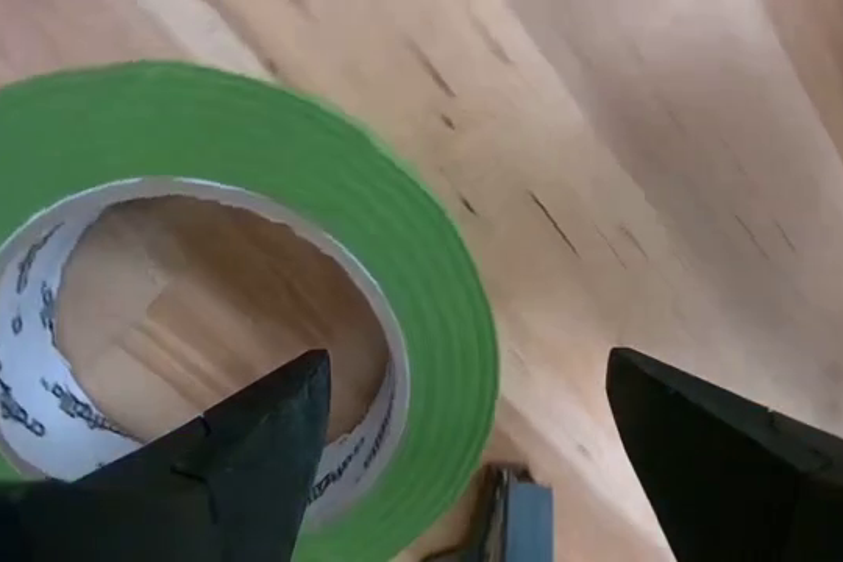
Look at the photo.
In the wrist camera image, what side-to-side and up-down translation aligns the tool tip with the green tape roll? left by 76 mm, up by 49 mm
What's the camera depth reading for the green tape roll? 91 mm
